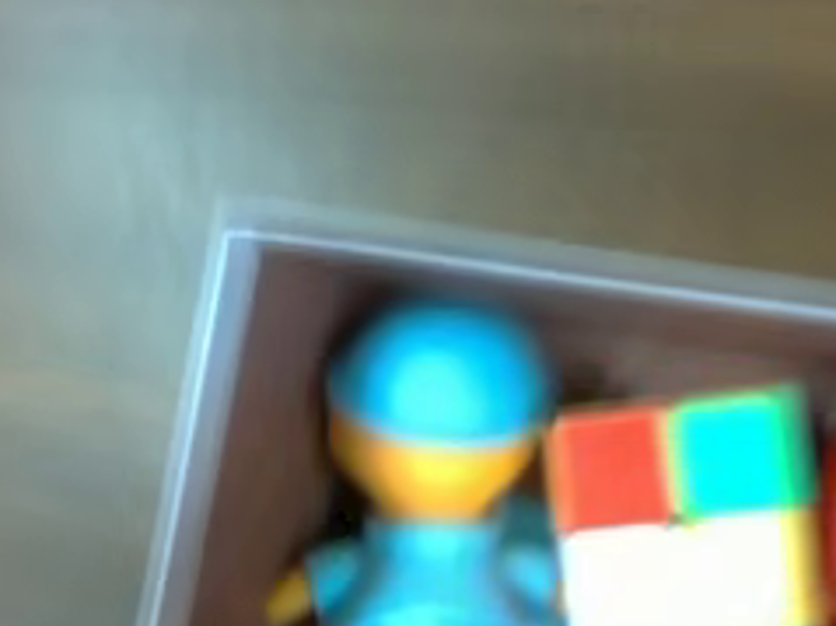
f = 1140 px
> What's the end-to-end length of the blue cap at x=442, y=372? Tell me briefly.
Somewhere around 5.2 centimeters.
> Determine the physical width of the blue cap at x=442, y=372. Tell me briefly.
Best guess: 3.4 centimeters.
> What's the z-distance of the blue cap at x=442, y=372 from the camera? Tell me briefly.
Looks like 26.6 centimeters.
